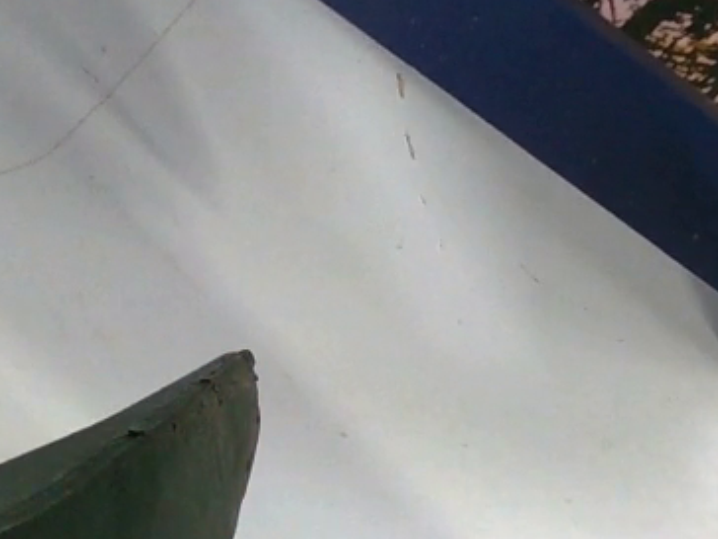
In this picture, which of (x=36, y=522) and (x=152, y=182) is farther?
(x=152, y=182)

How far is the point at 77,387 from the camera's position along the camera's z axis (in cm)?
23.8

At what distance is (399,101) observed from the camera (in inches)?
5.64

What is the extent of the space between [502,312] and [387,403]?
42 millimetres

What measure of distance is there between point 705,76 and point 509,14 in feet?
0.093

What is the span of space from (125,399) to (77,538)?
0.467 ft

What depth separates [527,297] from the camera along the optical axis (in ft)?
0.511

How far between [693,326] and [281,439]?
110 mm

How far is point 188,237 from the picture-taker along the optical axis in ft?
0.609

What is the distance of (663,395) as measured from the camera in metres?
0.156

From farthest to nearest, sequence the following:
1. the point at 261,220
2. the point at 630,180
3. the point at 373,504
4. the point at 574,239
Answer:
the point at 373,504 > the point at 261,220 > the point at 574,239 > the point at 630,180

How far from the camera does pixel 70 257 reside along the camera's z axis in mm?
206

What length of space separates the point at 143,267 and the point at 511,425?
8.8cm

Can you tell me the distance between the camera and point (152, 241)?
0.626 ft

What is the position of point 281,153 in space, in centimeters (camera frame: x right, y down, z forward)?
(-1.3, -2.1, 16.1)

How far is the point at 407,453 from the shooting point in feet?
0.652

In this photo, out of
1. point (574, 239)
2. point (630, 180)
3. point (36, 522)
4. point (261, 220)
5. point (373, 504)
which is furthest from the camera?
point (373, 504)

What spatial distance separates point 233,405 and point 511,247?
0.054 metres

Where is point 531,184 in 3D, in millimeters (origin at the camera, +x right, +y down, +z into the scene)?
(29, -14, 141)

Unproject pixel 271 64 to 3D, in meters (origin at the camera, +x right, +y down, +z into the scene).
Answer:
(-0.014, -0.035, 0.150)

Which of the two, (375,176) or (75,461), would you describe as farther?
(375,176)

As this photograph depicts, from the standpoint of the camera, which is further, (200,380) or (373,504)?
(373,504)

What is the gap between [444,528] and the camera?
0.210 meters
